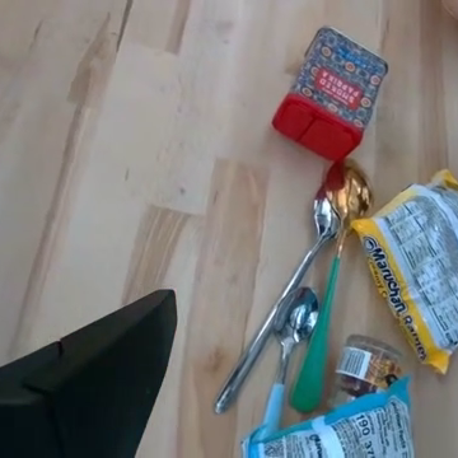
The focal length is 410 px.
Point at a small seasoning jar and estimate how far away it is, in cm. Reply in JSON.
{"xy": [370, 369], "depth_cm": 26.5}
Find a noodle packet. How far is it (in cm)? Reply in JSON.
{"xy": [433, 242], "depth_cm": 30.5}
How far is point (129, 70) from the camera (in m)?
0.312
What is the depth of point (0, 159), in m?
0.268
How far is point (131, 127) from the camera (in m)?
0.301
